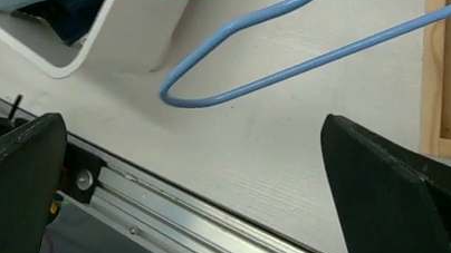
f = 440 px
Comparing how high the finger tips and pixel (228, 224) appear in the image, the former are higher.
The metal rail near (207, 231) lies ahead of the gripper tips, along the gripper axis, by 10 centimetres.
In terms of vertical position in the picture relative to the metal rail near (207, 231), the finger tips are further up.
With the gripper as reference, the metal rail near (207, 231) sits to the right.
